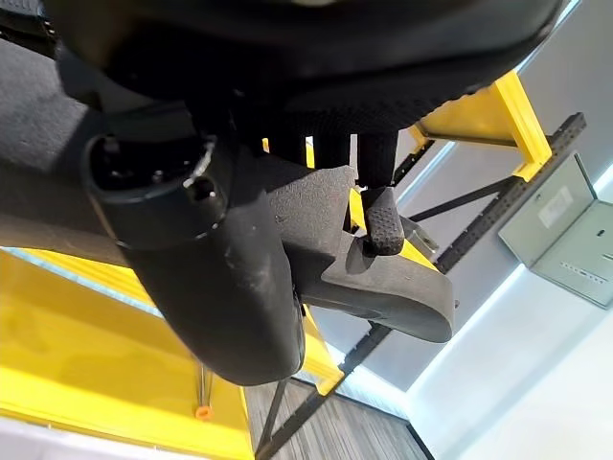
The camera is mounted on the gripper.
Of the spot at (x=379, y=221) and the spot at (x=433, y=128), the more distant from the viewpoint is the spot at (x=433, y=128).
As far as I can tell, the spot at (x=342, y=153) is 0.13 meters from the camera.
From the camera's viewpoint, the closer of the spot at (x=343, y=217) and the spot at (x=250, y=309) is the spot at (x=250, y=309).
Comparing how far the spot at (x=577, y=370) and the spot at (x=79, y=175) are from the camera, the nearer is the spot at (x=79, y=175).
